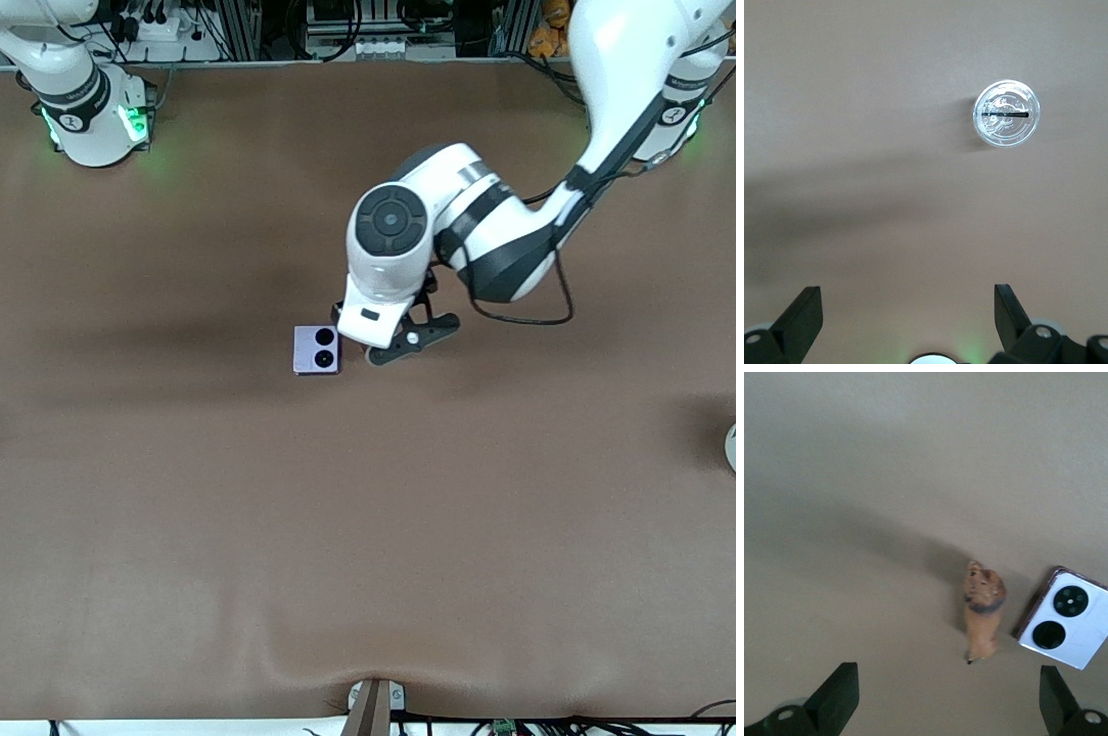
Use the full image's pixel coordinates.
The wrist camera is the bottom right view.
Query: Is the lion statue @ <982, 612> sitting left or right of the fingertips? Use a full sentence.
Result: In this image, the lion statue @ <982, 612> sits on the gripper's right.
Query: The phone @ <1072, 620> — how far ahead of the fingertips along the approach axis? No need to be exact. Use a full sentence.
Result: Ignoring sideways offset, the phone @ <1072, 620> is ahead of the fingertips along the gripper's axis by 5 inches.
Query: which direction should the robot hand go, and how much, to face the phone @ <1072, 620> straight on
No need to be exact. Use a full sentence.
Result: To center the phone @ <1072, 620> on the tool axis, the gripper moves 4 inches to the right and 0 inches up.
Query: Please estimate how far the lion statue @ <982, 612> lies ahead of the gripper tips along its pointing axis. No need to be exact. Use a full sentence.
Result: To be level with the lion statue @ <982, 612>, the gripper must still advance 3 inches.
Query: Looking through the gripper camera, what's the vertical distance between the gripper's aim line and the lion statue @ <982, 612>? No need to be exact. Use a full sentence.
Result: In the end effector frame, the vertical misalignment between the approach axis and the lion statue @ <982, 612> is 1 inch up.
